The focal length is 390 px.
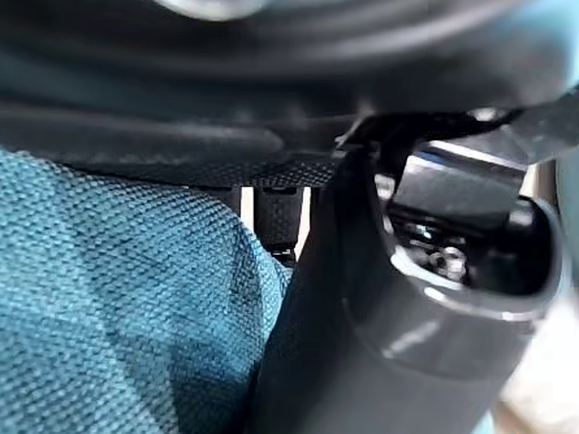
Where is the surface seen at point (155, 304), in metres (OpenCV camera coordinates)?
(-0.024, 0.016, 0.070)

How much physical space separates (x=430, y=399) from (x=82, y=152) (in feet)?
0.223

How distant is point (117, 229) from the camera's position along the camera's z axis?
0.233ft

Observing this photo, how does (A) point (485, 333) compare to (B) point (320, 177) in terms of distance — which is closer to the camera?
(A) point (485, 333)

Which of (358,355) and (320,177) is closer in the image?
(358,355)

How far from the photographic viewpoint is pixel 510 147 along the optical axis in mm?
63

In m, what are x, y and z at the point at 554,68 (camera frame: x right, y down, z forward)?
(0.035, -0.019, 0.053)

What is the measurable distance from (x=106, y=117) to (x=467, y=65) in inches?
2.02

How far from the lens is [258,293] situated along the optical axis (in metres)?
0.088

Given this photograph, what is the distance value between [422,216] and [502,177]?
0.043ft

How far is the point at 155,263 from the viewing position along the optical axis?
7.2cm

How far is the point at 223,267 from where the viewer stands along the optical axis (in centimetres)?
8.3

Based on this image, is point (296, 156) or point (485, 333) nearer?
point (485, 333)

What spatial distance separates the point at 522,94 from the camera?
0.057 m

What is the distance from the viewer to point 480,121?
6.3 centimetres

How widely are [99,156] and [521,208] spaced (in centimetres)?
7.0

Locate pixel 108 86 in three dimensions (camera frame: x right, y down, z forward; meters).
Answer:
(-0.024, -0.017, 0.053)

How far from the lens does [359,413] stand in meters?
0.064

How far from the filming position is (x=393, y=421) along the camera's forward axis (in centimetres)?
6.3

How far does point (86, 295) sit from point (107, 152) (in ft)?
0.081
